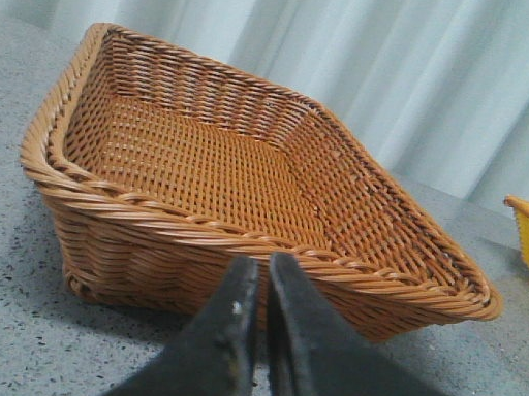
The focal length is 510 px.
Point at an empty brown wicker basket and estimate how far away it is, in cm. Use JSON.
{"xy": [241, 165], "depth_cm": 42.7}
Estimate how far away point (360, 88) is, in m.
0.71
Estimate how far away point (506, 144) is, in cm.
75.9
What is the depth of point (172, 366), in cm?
6.7
